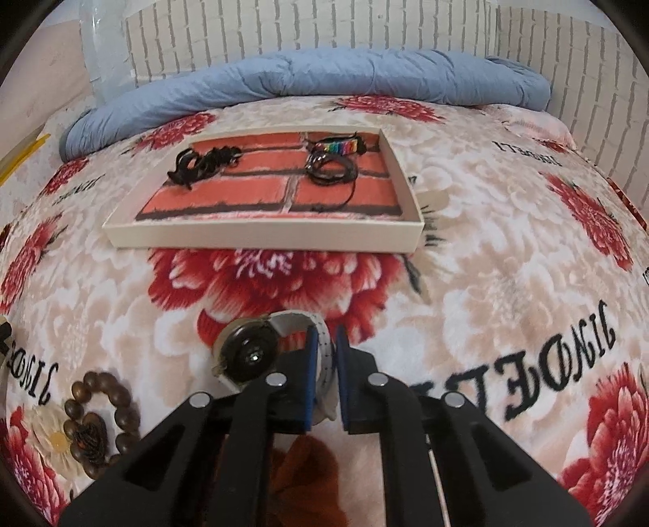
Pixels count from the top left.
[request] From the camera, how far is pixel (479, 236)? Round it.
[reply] 22 cm.
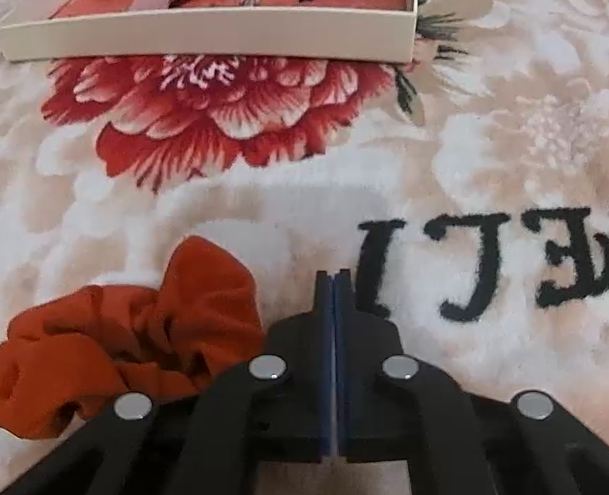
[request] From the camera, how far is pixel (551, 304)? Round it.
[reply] 15 cm.
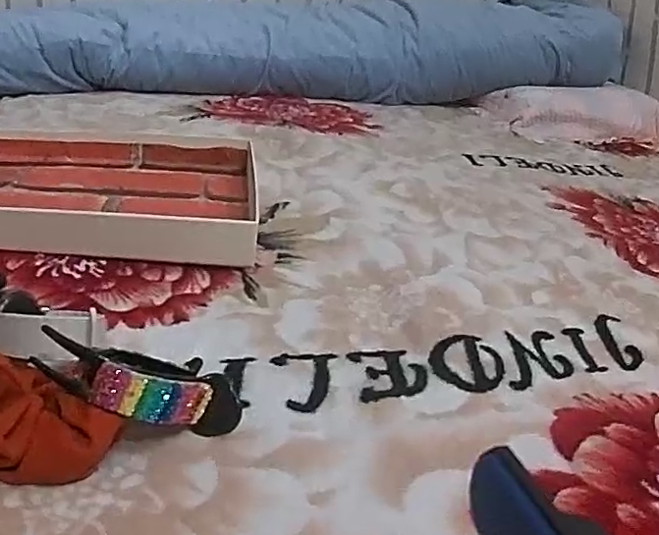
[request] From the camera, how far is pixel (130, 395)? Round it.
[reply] 22 cm.
